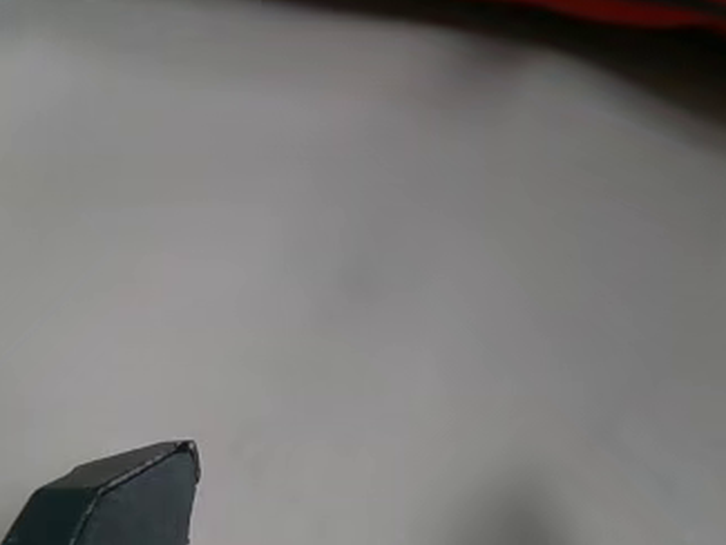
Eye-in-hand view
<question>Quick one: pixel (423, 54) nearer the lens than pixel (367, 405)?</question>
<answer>nope</answer>
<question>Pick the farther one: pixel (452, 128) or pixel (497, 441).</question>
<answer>pixel (452, 128)</answer>
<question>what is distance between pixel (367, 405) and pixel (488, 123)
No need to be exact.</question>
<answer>about 0.09 metres</answer>
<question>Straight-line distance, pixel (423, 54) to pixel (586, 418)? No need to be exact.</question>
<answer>about 0.11 metres</answer>
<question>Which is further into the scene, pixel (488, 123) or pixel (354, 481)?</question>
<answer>pixel (488, 123)</answer>
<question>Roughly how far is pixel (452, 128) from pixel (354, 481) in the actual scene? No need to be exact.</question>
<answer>about 0.10 metres</answer>
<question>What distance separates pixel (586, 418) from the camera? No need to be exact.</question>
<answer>about 0.15 metres</answer>
